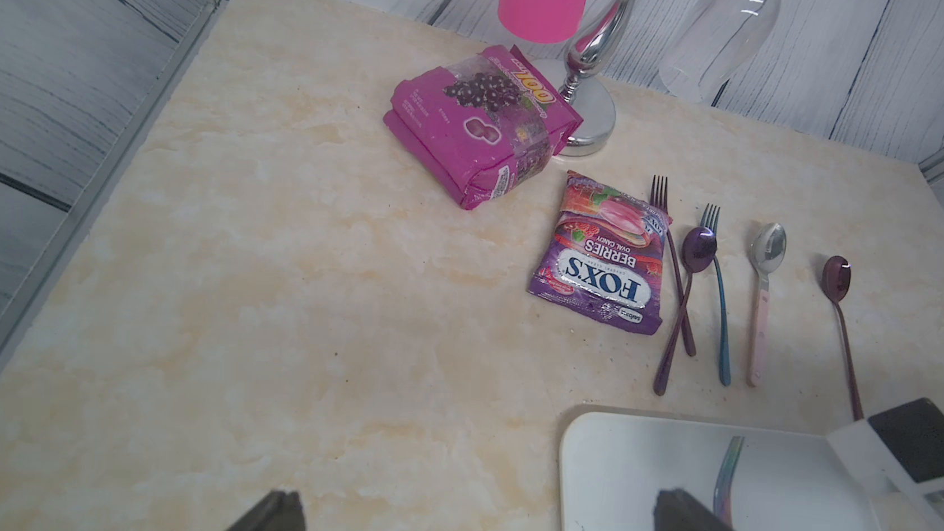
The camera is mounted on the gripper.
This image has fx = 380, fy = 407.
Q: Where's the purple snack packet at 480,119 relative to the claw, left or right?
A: Right, no doubt.
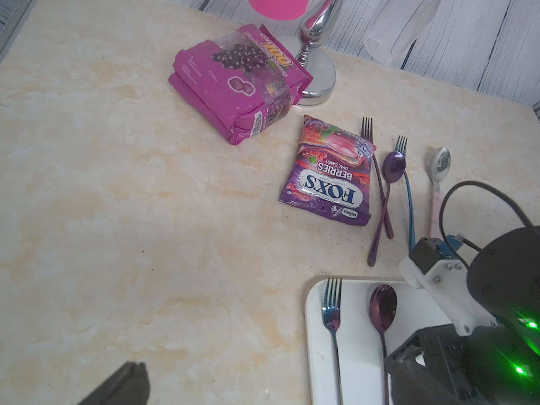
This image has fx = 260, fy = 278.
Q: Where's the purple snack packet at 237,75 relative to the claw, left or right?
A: Left, no doubt.
